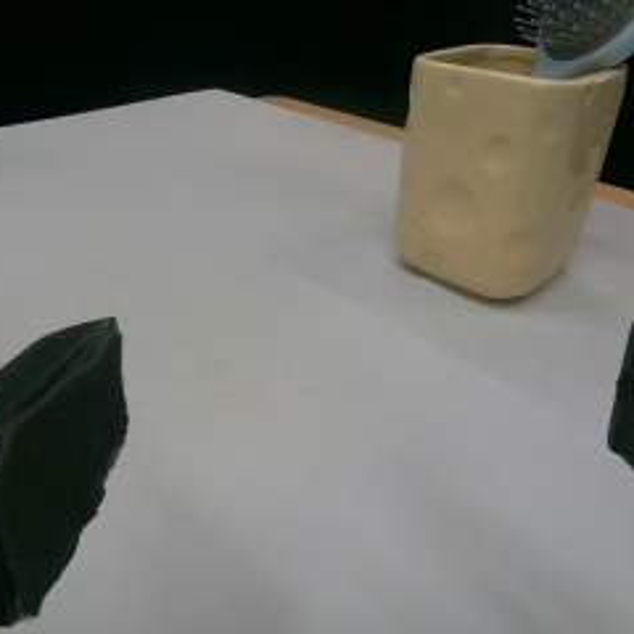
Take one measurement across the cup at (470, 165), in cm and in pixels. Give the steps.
Real size ≈ 9.6 cm
Opposite edges: (403, 152), (593, 190)
Size in pixels = √((593 - 403)² + (190 - 152)²) = 194 px
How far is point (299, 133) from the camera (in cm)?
54.9
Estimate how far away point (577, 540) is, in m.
0.18
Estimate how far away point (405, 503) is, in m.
0.19
